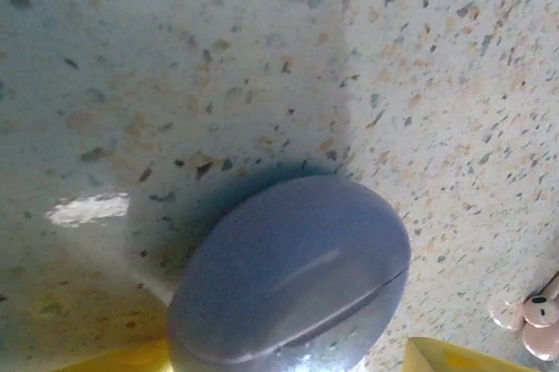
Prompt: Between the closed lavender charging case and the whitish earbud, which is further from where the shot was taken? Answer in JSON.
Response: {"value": "whitish earbud"}

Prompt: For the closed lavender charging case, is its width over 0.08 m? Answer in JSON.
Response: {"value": false}

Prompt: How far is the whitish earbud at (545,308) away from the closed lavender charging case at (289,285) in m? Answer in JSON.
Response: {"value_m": 0.195}

